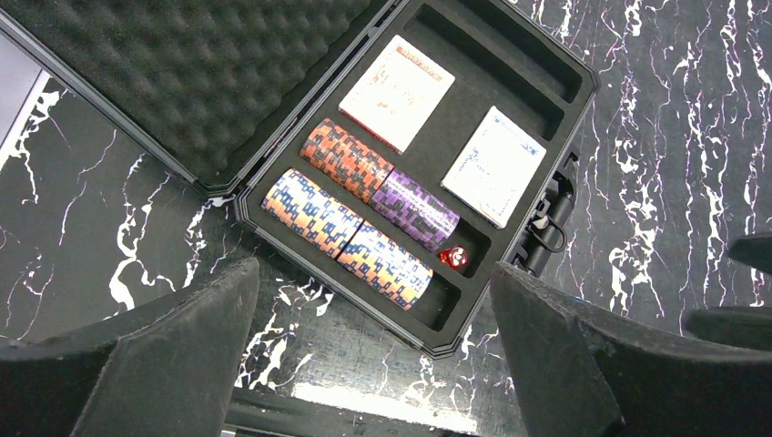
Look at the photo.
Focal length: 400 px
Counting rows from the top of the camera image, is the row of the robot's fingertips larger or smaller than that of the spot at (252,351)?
smaller

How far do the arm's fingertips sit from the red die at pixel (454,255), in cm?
19cm

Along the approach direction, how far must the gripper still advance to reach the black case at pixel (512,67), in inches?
11in

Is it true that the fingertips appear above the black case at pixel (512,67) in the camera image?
no

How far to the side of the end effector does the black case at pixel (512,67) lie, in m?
0.13m to the right

